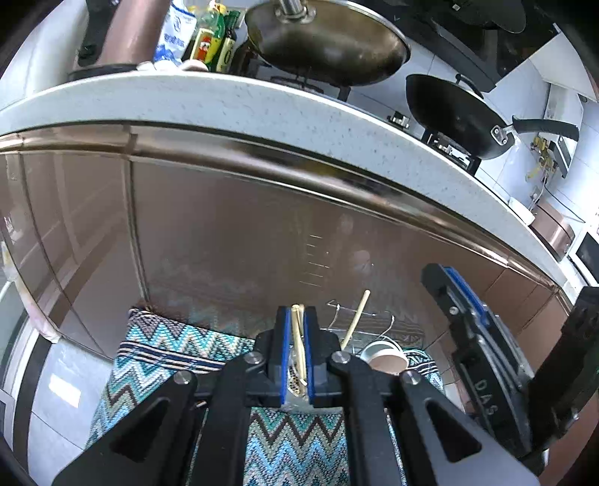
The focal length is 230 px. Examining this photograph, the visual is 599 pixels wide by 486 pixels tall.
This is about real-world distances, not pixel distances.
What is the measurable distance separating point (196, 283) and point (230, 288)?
4.5 centimetres

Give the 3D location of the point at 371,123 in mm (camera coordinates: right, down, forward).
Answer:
(59, -101, 154)

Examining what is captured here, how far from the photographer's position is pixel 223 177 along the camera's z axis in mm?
185

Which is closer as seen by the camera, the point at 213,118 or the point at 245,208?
the point at 213,118

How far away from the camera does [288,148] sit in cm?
17.0

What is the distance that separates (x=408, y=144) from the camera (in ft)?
0.535

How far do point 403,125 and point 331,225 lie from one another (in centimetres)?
21.7

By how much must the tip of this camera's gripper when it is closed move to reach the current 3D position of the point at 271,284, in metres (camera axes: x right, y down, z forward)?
(-0.030, 0.004, 0.140)

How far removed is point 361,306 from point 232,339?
21.3 cm

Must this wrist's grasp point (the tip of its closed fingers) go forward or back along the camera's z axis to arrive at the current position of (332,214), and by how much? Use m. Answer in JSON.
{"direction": "forward", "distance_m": 0.081}

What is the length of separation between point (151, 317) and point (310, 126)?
0.343 m

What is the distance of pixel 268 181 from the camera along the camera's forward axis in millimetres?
189

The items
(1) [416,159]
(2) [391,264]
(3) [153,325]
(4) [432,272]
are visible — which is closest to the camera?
(4) [432,272]

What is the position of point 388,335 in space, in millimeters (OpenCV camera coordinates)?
(165, 152, 374)

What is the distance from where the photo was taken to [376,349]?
0.240m

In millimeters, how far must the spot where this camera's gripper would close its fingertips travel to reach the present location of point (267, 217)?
109

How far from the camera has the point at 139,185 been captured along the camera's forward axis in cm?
18.3

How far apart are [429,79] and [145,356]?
2.335 feet

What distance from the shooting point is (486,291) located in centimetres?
32.0

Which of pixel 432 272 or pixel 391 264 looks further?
pixel 391 264

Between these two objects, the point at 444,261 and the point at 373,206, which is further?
the point at 444,261

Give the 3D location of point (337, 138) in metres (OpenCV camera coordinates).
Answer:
(0.032, -0.089, 0.162)

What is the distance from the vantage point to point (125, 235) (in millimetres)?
218

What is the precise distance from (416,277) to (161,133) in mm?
330

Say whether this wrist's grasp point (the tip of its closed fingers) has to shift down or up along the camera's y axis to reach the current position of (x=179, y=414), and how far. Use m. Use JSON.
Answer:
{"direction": "down", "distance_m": 0.022}

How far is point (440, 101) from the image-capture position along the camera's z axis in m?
0.333

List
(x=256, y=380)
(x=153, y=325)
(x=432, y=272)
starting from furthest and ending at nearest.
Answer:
1. (x=153, y=325)
2. (x=432, y=272)
3. (x=256, y=380)
